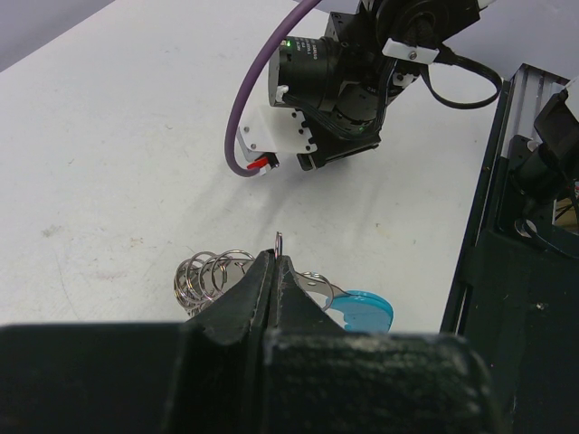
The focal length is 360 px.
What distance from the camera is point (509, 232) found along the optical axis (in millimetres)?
458

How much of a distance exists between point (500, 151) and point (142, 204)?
52.5 centimetres

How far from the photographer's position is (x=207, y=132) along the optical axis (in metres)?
0.505

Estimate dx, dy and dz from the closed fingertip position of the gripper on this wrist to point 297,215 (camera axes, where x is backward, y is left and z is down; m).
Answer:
(-0.298, -0.017, -0.024)

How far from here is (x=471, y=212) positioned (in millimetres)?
480

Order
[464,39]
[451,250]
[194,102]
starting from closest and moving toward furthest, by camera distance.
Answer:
[451,250] < [194,102] < [464,39]

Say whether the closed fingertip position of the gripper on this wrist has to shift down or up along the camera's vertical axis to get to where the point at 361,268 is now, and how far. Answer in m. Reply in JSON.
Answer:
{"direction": "down", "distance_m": 0.039}

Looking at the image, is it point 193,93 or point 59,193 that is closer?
point 59,193

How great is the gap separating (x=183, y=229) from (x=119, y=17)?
0.461 m

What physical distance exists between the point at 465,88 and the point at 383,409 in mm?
707

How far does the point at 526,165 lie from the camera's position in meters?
0.473

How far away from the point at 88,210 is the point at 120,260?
0.273 ft

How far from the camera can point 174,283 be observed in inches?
14.95

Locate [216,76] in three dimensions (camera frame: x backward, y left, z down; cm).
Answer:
(-57.0, 11.4, -23.3)

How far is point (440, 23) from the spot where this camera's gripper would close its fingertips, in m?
0.205

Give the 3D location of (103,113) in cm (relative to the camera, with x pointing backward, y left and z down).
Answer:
(-50.6, 26.4, -15.4)

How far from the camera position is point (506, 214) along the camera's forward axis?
473 millimetres

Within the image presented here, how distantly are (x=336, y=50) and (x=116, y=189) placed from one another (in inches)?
12.42

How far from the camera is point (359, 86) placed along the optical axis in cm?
29.3

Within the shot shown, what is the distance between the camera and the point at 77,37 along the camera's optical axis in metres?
0.588

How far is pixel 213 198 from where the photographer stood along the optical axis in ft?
1.471

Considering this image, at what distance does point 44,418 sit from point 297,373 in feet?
0.069

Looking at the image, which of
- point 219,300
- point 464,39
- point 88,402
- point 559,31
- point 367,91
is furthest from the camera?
point 464,39

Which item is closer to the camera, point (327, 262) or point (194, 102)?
point (327, 262)

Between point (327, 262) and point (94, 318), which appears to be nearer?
point (94, 318)

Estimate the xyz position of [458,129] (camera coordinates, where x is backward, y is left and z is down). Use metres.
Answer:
(-0.560, -0.270, -0.145)

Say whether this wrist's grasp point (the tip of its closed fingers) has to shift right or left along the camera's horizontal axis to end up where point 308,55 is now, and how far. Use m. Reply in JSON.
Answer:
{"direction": "right", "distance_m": 0.021}
